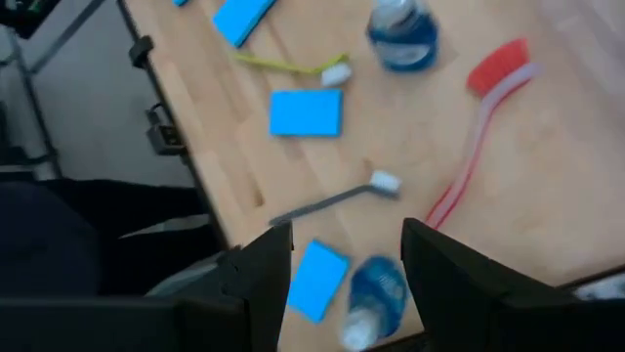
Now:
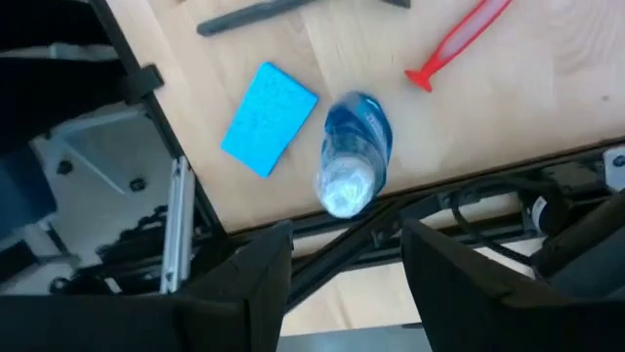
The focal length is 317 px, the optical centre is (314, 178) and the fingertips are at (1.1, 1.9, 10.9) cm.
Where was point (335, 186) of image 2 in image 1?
[351, 330]
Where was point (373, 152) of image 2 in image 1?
[378, 304]
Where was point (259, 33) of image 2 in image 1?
[307, 221]
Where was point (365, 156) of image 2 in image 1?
[372, 308]
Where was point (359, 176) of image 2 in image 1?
[366, 322]
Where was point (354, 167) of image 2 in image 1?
[362, 317]
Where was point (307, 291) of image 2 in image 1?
out of view
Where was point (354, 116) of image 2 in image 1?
[367, 278]
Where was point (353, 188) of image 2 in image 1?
[362, 330]
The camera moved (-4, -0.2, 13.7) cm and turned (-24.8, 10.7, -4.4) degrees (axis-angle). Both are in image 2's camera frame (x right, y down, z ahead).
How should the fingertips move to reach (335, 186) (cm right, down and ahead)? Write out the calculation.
Match in image 1: (351, 330)
Lens distortion: small
Without the rotation = (351, 330) rotated by (24.8, -10.7, 4.4) degrees = (284, 182)
Disparity in x = 284 − 335 = -51 px
Pixels from centre = 284 − 314 = -30 px
Depth = (focal length × move right − pixels from centre × move ahead) ÷ disparity = (317 × (-4) − (-30) × 13.7) ÷ (-51) = (-1268 − (-411)) ÷ (-51) = -857 ÷ (-51) = 16.8 cm
Right of the camera = (x − centre x) × depth ÷ focal length = (335 − 314) × 16.8 ÷ 317 = 1.1 cm
Down from the camera = (y − centre y) × depth ÷ focal length = (186 − 178) × 16.8 ÷ 317 = 0.4 cm
From the fingertips = (right, down, depth) − fingertips = (1.1, 0.4, 16.8) − (1.1, 1.9, 10.9) = (0.0, -1.5, 5.9) cm
Between the fingers? no
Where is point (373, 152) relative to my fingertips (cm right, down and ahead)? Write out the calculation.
Match in image 1: (378, 304)
Lens distortion: small
Without the rotation = (378, 304) rotated by (24.8, -10.7, 4.4) degrees = (311, 162)
Disparity in x = 311 − 373 = -62 px
Pixels from centre = 311 − 314 = -3 px
Depth = (focal length × move right − pixels from centre × move ahead) ÷ disparity = (317 × (-4) − (-3) × 13.7) ÷ (-62) = (-1268 − (-41.1)) ÷ (-62) = -1226.9 ÷ (-62) = 19.8 cm
Right of the camera = (x − centre x) × depth ÷ focal length = (373 − 314) × 19.8 ÷ 317 = 3.7 cm
Down from the camera = (y − centre y) × depth ÷ focal length = (152 − 178) × 19.8 ÷ 317 = -1.6 cm
From the fingertips = (right, down, depth) − fingertips = (3.7, -1.6, 19.8) − (1.1, 1.9, 10.9) = (2.6, -3.5, 8.9) cm
Between the fingers? no
